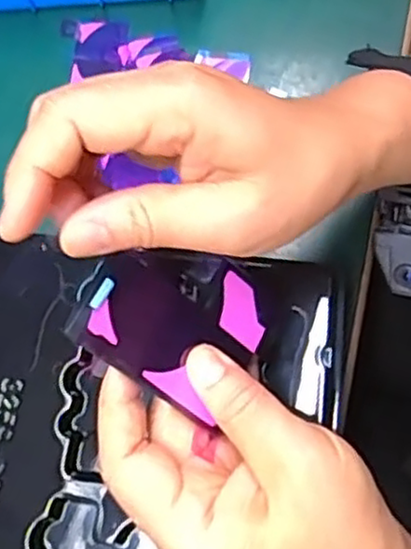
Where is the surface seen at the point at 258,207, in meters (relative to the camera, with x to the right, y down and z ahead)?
(0.018, -0.023, 0.229)

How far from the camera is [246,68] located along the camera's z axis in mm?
435

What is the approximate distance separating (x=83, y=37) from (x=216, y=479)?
0.311m

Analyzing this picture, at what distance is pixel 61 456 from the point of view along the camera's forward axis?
0.334 m

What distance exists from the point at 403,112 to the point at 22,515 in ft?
0.777

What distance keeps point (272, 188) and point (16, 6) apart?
31.8 centimetres

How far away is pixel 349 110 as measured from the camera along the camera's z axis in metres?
0.256

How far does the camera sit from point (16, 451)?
1.102 ft

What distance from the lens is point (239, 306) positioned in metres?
0.296

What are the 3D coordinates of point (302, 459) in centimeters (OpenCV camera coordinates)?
(3.5, 6.2, 25.5)

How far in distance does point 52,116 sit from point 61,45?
0.267 metres

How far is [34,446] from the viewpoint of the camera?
335 mm

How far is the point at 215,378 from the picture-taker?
0.902ft

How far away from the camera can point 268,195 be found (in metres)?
0.229

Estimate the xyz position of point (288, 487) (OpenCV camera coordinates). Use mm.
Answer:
(30, 70, 253)

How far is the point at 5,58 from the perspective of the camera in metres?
0.447
